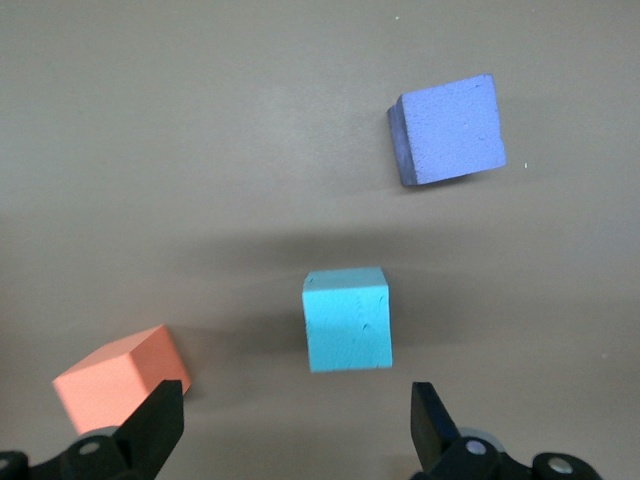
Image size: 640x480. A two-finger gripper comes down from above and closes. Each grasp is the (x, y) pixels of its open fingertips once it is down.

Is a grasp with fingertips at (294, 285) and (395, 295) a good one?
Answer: Yes

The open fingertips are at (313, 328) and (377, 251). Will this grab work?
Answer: No

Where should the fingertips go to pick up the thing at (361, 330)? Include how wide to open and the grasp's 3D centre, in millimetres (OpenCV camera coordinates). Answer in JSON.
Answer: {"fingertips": [[295, 318], [399, 311]], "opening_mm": 79, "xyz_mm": [19, 54, 297]}

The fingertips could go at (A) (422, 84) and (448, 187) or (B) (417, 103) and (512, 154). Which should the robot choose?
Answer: A

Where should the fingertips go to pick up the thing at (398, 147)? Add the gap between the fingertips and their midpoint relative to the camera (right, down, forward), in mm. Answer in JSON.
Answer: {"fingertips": [[403, 82], [471, 189]], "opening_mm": 90, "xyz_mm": [82, -76, 274]}

